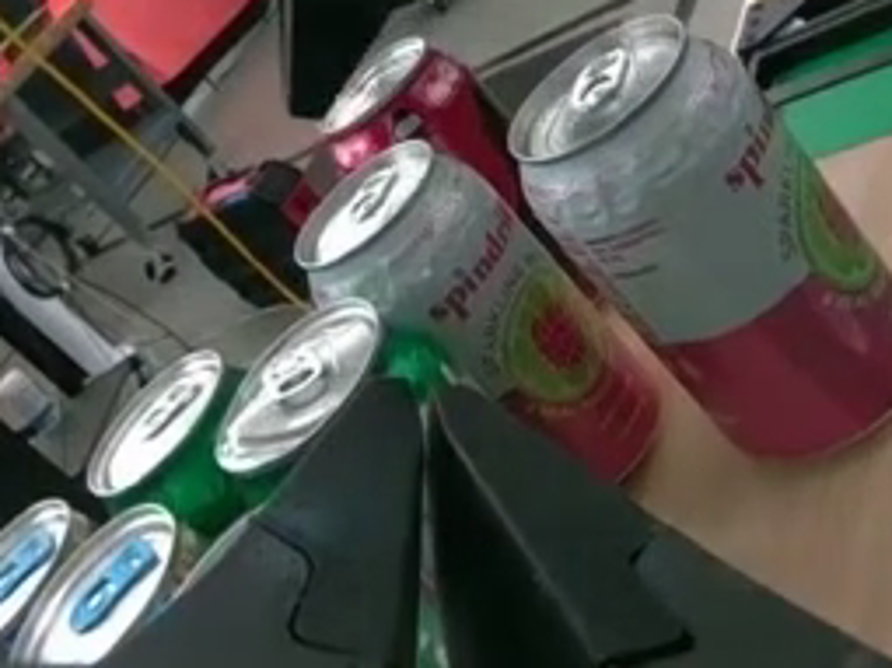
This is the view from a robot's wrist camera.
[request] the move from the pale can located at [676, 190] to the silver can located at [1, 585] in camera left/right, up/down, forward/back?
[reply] Left: 169 mm, down: 102 mm, forward: 21 mm.
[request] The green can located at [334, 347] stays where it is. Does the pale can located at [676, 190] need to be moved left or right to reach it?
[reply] Left.
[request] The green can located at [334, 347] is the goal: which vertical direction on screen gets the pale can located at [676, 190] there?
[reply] Down.
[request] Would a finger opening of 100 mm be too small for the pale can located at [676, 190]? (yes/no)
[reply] No.
